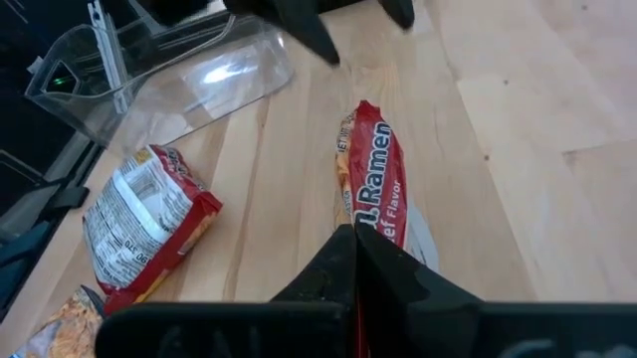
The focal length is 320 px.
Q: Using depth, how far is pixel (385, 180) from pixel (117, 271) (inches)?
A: 8.5in
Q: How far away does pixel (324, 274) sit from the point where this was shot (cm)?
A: 6.8cm
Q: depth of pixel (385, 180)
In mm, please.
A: 126mm
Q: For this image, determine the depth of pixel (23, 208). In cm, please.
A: 38.0cm
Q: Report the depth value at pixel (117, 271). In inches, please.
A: 9.2in
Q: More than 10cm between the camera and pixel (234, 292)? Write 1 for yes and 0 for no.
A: 1
